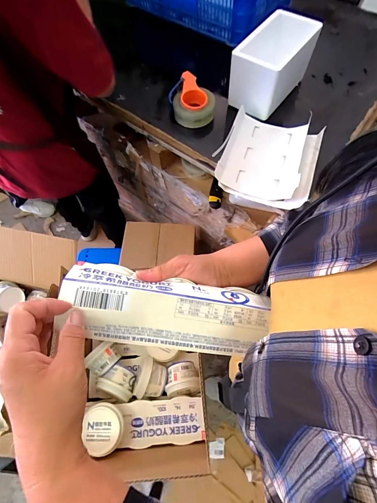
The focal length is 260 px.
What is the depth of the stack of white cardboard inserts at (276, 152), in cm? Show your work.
Endpoints: (212, 156), (318, 155)
True size ~ 30.2 cm
Apparent size = sqrt((318 - 212)**2 + (156 - 155)**2) = 106 px
Depth = focal length * true size / apparent size = 260 * 30.2 / 106 = 74.1 cm
